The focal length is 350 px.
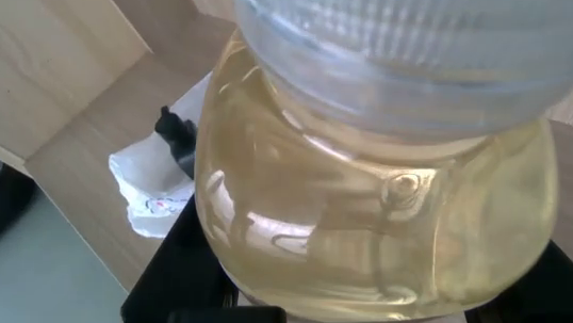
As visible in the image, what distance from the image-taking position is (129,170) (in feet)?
1.594

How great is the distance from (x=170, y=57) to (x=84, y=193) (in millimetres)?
336

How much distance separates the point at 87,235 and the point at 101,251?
46 mm

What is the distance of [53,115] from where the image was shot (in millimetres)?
700

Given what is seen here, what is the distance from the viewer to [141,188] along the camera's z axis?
45.4 cm

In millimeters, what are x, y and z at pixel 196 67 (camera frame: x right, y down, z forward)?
(-180, -191, 712)

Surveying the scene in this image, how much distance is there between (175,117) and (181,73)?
33.0 centimetres

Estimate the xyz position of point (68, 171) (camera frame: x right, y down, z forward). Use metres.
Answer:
(-0.389, 0.017, 0.642)

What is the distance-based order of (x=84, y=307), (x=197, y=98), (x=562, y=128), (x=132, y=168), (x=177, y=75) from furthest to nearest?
(x=84, y=307) → (x=177, y=75) → (x=197, y=98) → (x=132, y=168) → (x=562, y=128)

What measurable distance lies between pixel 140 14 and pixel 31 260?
4.544 ft

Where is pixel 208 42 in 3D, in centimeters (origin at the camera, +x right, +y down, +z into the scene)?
(-16.7, -25.8, 75.5)

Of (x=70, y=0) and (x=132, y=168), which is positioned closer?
(x=132, y=168)

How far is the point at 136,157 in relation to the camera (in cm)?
51.9

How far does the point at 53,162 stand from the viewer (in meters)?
0.669

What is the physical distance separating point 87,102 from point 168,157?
321 mm

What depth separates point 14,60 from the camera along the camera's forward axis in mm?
620

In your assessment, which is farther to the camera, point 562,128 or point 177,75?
point 177,75

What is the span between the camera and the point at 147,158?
53.0 cm

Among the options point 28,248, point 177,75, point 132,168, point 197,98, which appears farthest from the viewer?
point 28,248

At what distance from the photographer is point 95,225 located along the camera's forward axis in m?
0.549

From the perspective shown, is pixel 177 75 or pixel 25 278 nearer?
pixel 177 75

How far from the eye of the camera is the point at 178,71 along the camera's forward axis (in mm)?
722

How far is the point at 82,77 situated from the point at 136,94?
0.107m
